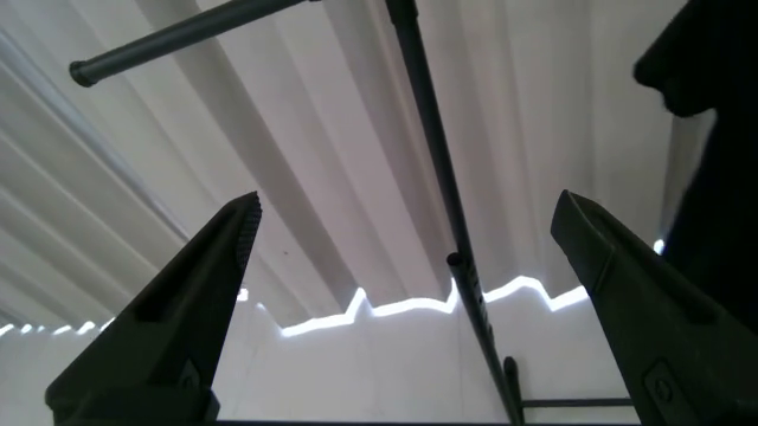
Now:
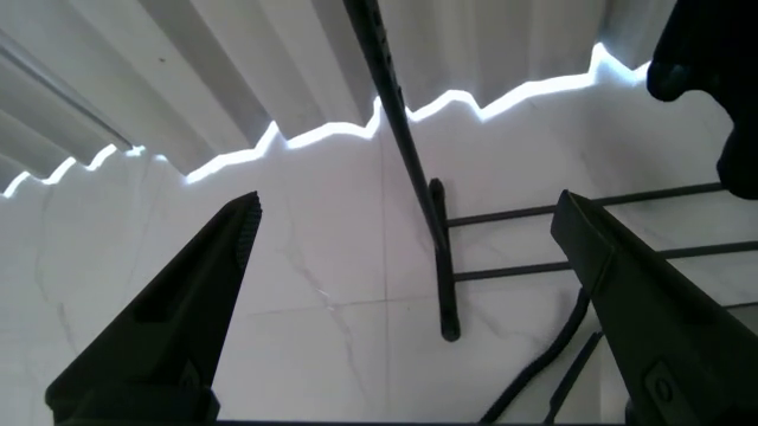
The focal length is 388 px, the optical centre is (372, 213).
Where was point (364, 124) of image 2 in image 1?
[444, 299]
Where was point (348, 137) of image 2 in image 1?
[429, 312]
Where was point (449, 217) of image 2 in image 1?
[523, 397]
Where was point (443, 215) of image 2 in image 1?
[517, 393]
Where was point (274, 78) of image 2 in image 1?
[370, 262]
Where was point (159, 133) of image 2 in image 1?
[270, 295]
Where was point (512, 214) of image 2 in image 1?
[584, 405]
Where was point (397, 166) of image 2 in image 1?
[472, 342]
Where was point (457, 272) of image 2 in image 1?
out of view
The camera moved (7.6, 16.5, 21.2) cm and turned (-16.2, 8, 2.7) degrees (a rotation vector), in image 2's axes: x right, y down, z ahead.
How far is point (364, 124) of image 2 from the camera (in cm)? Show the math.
Same point in image 1: (444, 299)
Lens distortion: small
With the camera's turn undone = (444, 299) rotated by (16.2, -8, -2.7) degrees = (389, 185)
Parallax in y = 185 − 124 = 61 px
Pixels from centre = 185 − 213 = -28 px
Depth = (focal length × move down − pixels from centre × move ahead) / parallax = (388 × 16.5 − (-28) × 21.2) / 61 = (6402 − (-593.6)) / 61 = 6995.6 / 61 = 114.7 cm
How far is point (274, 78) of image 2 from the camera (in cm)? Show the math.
Same point in image 1: (370, 262)
Lens distortion: small
With the camera's turn undone = (370, 262) rotated by (16.2, -8, -2.7) degrees = (315, 153)
Parallax in y = 153 − 78 = 75 px
Pixels from centre = 153 − 213 = -60 px
Depth = (focal length × move down − pixels from centre × move ahead) / parallax = (388 × 16.5 − (-60) × 21.2) / 75 = (6402 − (-1272)) / 75 = 7674 / 75 = 102.3 cm
